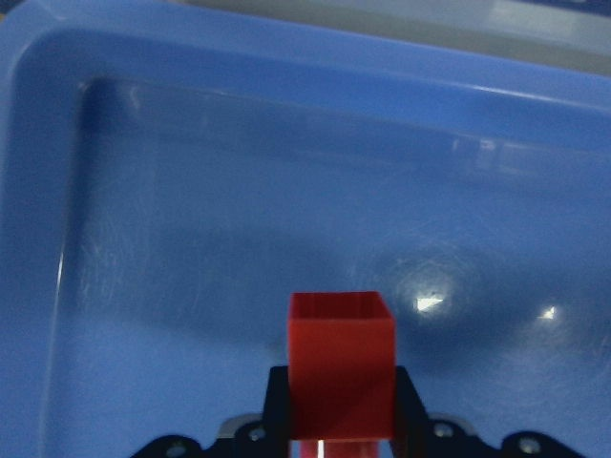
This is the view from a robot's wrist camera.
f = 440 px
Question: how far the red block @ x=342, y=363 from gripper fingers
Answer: Roughly 2.5 cm

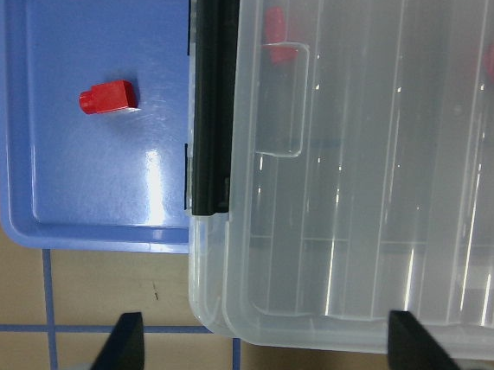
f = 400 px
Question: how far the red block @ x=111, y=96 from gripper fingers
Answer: Roughly 35.3 cm

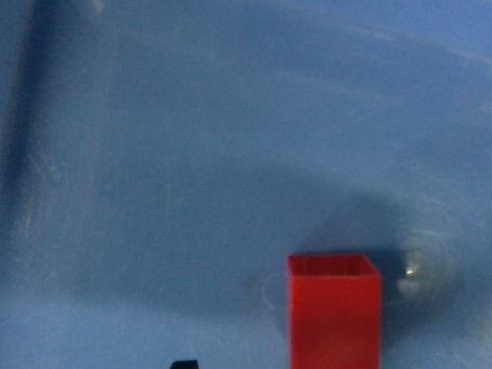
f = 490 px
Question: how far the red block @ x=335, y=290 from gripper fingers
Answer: Roughly 2.6 cm

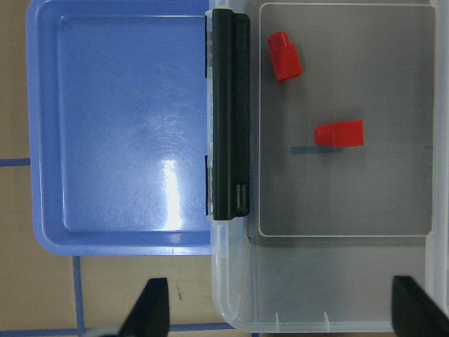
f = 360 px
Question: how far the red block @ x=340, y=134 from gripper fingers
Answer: Roughly 31.2 cm

